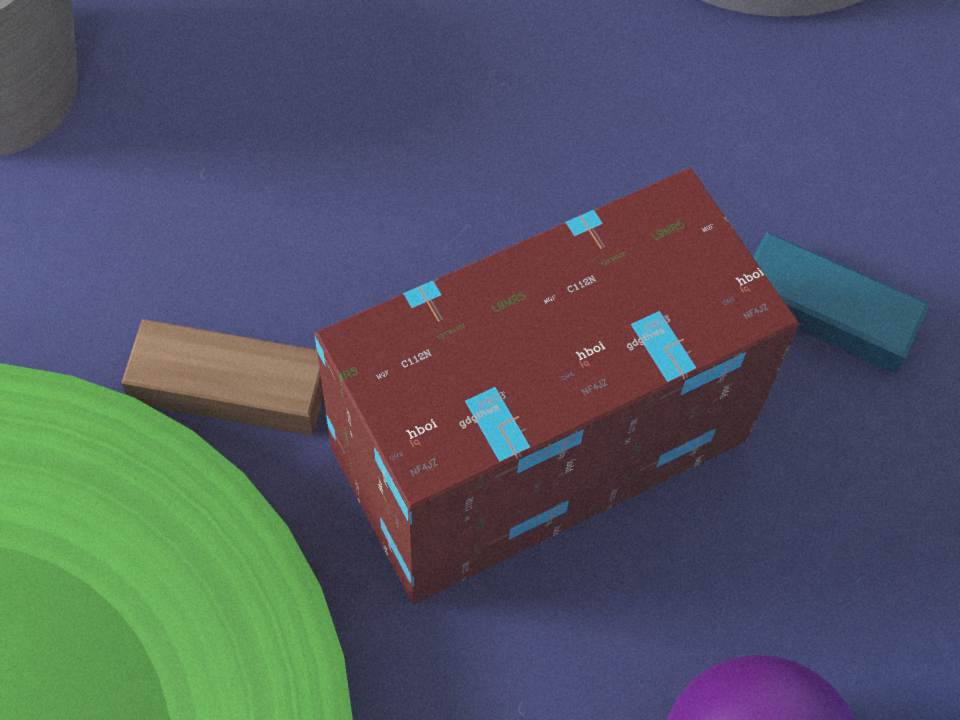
[INFO] depth at point 760,285: 444 mm.
[INFO] extra camera distance the block seen at 842,303 compared to the box seen at 551,380: 93 mm.
[INFO] est. distance the block seen at 842,303 to the box seen at 551,380: 140 mm.
[INFO] point 537,346 distance from lens: 433 mm.
